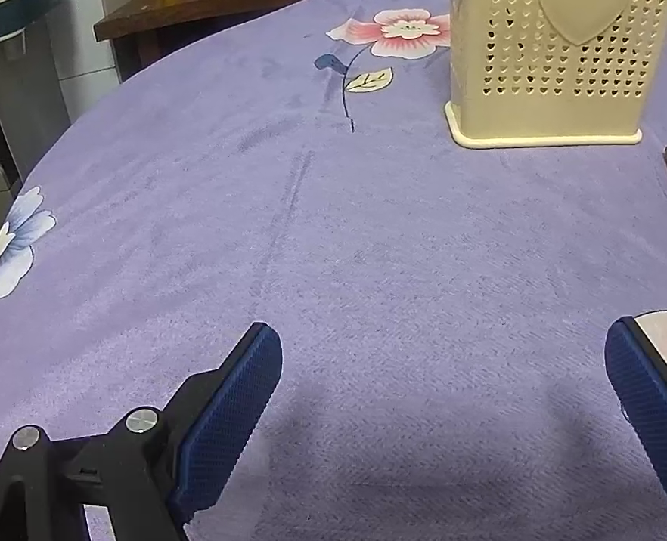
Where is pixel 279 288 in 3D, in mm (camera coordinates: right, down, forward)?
(-24, 8, 206)

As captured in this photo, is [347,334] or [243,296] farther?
[243,296]

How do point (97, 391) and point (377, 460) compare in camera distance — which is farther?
point (97, 391)

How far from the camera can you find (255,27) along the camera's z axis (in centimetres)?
48.2

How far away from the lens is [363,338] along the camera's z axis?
0.182 m

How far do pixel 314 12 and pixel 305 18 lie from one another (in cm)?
1.9

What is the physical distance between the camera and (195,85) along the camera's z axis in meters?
0.378

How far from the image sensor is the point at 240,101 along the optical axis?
0.340 meters

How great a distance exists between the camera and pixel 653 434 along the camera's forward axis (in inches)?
2.96

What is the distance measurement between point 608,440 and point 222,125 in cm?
30.0

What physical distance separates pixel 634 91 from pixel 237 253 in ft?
0.823

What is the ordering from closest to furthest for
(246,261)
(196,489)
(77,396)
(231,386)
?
(196,489) < (231,386) < (77,396) < (246,261)

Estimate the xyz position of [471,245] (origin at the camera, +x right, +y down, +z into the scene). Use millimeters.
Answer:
(64, -11, 209)

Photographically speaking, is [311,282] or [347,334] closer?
[347,334]

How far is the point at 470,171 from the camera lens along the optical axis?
24.7cm

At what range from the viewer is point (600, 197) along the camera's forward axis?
0.219 meters

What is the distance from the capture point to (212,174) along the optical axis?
274mm

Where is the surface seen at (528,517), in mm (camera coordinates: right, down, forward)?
(55, 81, 123)

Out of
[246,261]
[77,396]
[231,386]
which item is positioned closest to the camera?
[231,386]

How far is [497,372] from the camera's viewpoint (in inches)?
6.39

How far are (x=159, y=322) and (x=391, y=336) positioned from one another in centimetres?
10.3

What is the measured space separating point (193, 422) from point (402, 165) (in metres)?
0.207

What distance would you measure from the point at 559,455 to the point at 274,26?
0.499 meters
